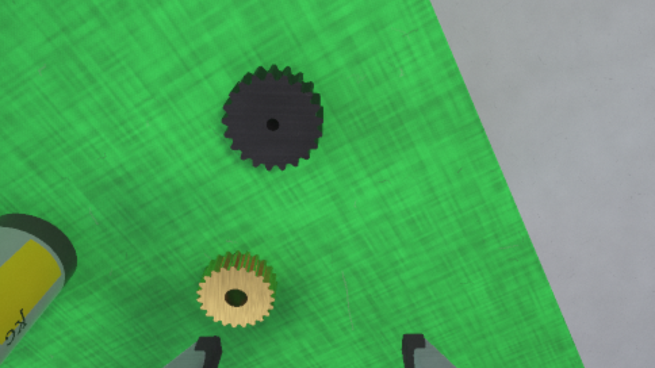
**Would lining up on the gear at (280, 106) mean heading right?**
no

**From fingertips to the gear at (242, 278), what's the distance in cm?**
I'd put it at 13.1 cm.

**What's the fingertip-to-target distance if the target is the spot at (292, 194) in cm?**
About 12.7 cm from the spot at (292, 194).

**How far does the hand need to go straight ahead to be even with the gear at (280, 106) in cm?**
Approximately 10.3 cm.

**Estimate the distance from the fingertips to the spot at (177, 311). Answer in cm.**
18.3 cm.

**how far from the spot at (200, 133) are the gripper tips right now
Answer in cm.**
Something like 14.2 cm.

